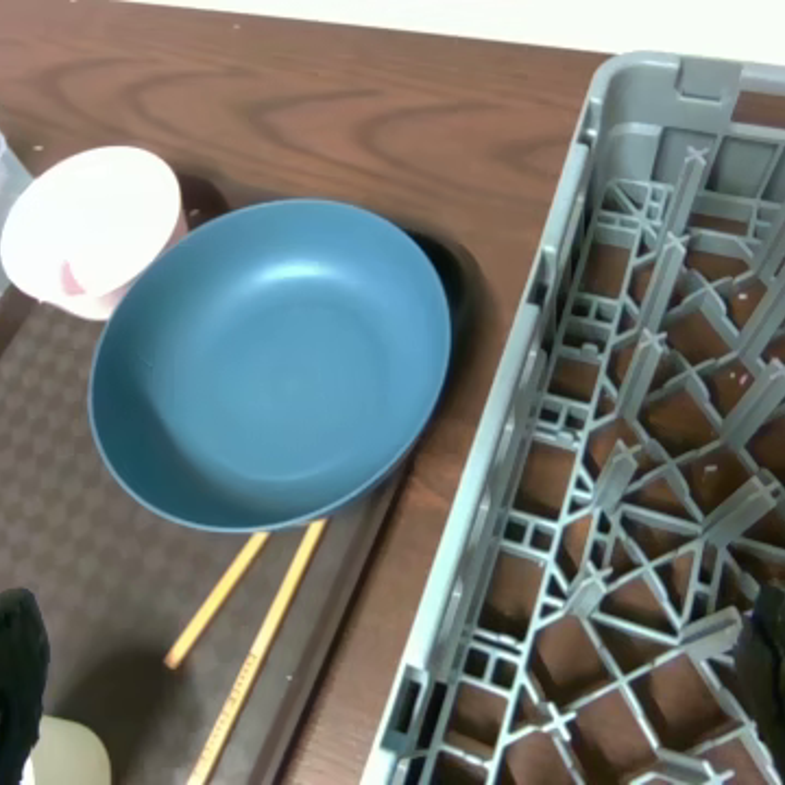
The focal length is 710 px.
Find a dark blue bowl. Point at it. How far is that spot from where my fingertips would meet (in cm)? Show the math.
Where the fingertips would meet: pixel (380, 649), depth ≈ 9.5 cm
Dark blue bowl: pixel (271, 358), depth ≈ 43.0 cm
Ahead = object depth - fingertip depth = 43.0 - 9.5 = 33.5 cm
Right of the fingertips ≈ -6.6 cm
Down from the fingertips ≈ -5.3 cm
Distance = √(ahead² + right² + down²) = √(33.5² + (-6.6)² + (-5.3)²) = 34.6 cm
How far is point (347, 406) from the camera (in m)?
0.406
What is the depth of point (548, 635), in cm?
34.0
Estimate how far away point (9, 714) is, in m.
0.086
